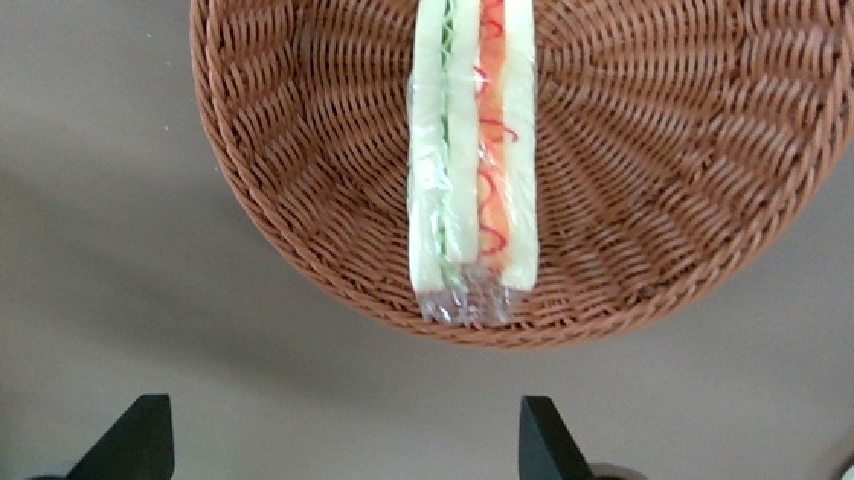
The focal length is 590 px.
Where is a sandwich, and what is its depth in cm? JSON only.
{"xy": [475, 147], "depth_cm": 23.3}
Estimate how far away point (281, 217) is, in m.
0.303
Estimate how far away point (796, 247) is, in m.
0.335
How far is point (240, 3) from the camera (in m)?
0.270
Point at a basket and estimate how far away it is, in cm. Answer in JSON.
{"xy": [665, 70], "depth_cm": 28.8}
